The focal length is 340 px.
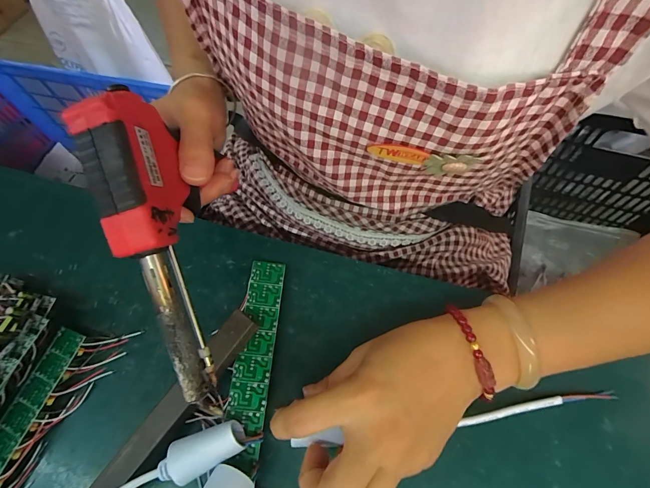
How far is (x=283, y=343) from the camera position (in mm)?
274

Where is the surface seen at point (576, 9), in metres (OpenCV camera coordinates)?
(0.114, -0.106, 0.153)

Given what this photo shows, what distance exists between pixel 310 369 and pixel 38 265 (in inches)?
10.65

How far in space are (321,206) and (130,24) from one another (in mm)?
784

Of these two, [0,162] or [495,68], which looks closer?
[495,68]

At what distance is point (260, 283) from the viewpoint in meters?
0.282

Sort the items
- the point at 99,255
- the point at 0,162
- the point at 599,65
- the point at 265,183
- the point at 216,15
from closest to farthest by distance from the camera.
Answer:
the point at 599,65 → the point at 216,15 → the point at 99,255 → the point at 265,183 → the point at 0,162

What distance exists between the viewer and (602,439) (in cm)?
23.1

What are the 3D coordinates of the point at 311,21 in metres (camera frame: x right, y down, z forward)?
(-0.007, -0.117, 0.177)

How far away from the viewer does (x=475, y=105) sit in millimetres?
175

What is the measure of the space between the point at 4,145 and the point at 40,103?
17.1 cm

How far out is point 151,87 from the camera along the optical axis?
0.936m

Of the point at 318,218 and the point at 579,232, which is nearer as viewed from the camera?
the point at 318,218

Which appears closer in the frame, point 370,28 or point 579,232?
point 370,28

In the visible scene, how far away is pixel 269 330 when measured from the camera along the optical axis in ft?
0.876

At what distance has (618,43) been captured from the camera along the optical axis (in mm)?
159

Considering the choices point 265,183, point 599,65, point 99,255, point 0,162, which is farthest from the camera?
point 0,162

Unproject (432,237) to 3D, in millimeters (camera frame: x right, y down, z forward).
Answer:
(121, -7, 379)

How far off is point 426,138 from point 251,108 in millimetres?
136

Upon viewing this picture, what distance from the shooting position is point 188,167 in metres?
0.215

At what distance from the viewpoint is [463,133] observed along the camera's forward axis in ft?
0.630

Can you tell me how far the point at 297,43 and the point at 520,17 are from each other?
11.1 cm

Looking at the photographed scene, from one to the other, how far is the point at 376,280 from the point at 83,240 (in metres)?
0.283
